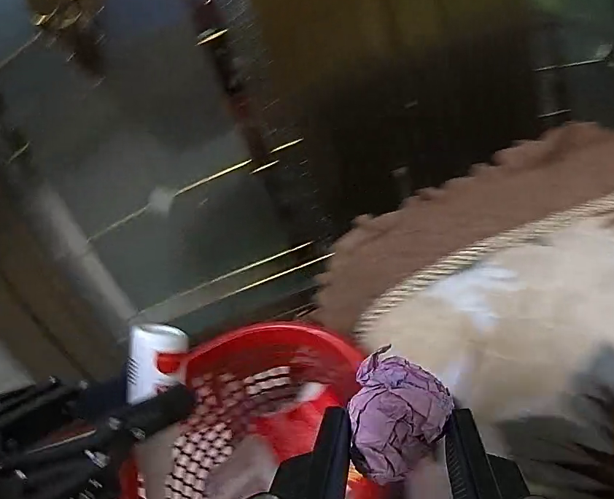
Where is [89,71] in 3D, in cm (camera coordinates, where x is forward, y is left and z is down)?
(60.2, 34.8, -28.1)

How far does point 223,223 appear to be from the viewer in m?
0.771

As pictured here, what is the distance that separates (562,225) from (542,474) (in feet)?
0.659

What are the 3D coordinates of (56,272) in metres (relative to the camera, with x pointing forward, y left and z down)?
(0.772, 0.490, 0.028)

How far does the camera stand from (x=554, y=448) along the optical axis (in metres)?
0.184

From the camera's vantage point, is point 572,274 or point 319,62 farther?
point 319,62

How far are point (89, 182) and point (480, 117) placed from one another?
66.6cm

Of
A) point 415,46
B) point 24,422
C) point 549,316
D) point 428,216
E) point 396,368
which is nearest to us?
point 396,368

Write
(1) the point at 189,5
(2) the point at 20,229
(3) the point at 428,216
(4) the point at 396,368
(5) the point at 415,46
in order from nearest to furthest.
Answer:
(4) the point at 396,368 → (3) the point at 428,216 → (1) the point at 189,5 → (5) the point at 415,46 → (2) the point at 20,229

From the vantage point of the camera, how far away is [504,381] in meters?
0.231

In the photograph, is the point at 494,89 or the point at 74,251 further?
the point at 74,251

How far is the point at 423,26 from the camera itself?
60.7cm

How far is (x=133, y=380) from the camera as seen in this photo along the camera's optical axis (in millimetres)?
236

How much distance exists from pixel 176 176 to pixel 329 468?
0.688 meters

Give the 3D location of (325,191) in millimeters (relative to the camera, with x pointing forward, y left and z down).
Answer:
(752, -30, -97)

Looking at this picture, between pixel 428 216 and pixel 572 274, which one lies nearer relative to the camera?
pixel 572 274

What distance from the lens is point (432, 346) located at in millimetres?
278

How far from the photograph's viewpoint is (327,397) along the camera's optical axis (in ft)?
1.064

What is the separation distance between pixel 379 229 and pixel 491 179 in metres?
0.120

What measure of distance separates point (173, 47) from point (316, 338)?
0.514 meters

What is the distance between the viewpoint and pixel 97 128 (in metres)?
0.654

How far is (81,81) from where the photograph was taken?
0.607 m

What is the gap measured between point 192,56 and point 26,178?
0.355m
